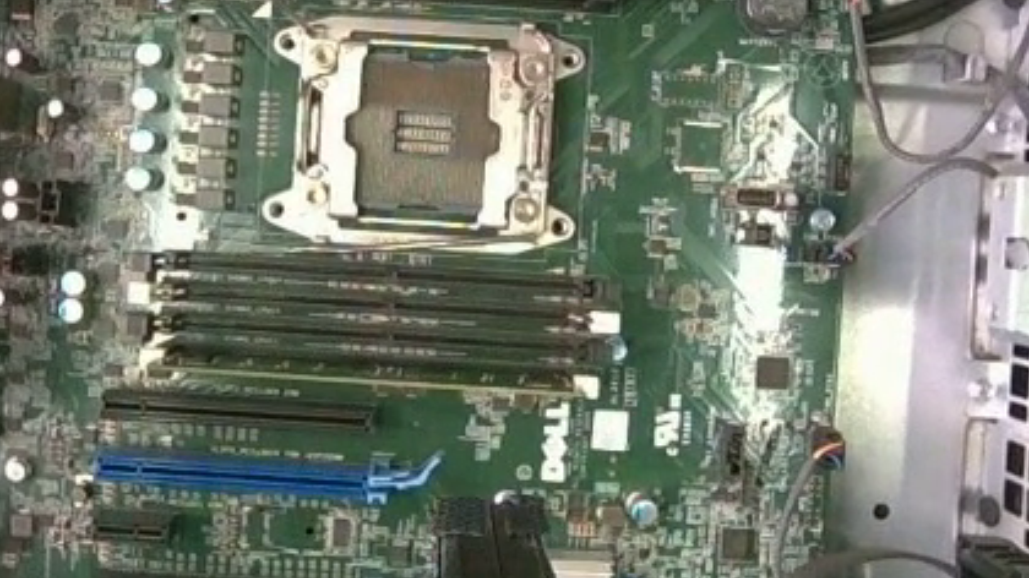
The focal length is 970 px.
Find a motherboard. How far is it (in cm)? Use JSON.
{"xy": [388, 214], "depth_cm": 32.0}
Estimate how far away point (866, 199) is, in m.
0.326
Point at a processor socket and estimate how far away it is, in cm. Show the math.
Position in the image: (427, 116)
Endpoints: (298, 128), (553, 140)
Size in pixels = √((553 - 298)² + (140 - 128)²) = 255 px
Real size ≈ 8.4 cm
Depth = focal length × real size / size in pixels = 970 × 8.4 / 255 = 32.0 cm
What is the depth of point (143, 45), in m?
0.317
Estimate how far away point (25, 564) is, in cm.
32.3
